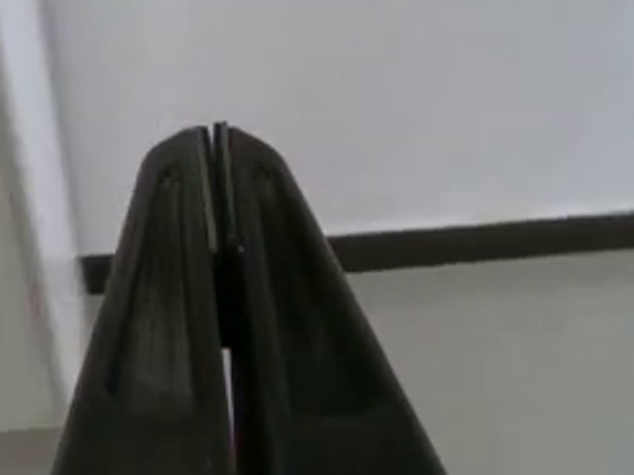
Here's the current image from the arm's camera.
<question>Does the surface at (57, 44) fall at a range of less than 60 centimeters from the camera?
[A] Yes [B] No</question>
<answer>B</answer>
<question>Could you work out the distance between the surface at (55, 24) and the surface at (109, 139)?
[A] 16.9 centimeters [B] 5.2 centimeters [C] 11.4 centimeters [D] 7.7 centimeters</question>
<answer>A</answer>
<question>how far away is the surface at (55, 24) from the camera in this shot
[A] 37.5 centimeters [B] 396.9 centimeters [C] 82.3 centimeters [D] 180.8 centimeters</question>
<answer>C</answer>
